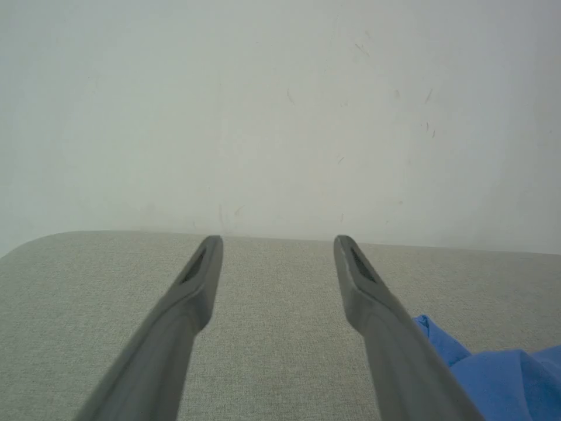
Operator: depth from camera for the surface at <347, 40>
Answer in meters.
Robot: The camera is 0.465 meters from the surface at <347, 40>.
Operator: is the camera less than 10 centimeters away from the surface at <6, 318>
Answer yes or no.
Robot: no
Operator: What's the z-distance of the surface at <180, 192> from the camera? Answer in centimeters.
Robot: I'd estimate 57.5 centimeters.
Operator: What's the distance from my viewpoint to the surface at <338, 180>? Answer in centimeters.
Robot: The camera is 58.7 centimeters from the surface at <338, 180>.
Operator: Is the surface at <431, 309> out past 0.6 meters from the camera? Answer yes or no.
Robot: no
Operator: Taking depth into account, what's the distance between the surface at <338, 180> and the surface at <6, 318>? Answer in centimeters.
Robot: That's roughly 52.4 centimeters.
